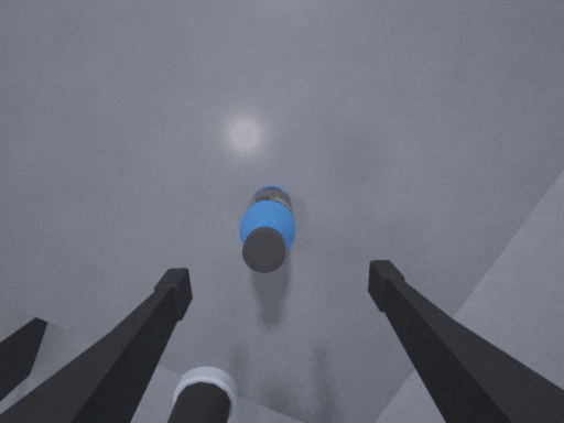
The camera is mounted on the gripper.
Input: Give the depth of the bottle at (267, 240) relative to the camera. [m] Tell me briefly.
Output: I'd estimate 0.183m.
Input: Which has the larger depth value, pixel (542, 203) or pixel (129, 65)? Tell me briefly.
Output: I'd go with pixel (542, 203).
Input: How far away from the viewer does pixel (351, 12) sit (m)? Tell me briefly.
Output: The depth is 0.286m.
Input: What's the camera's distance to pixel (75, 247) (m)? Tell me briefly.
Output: I'd say 0.347m.
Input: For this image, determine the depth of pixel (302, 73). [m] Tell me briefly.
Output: Pixel (302, 73) sits about 0.299m away.
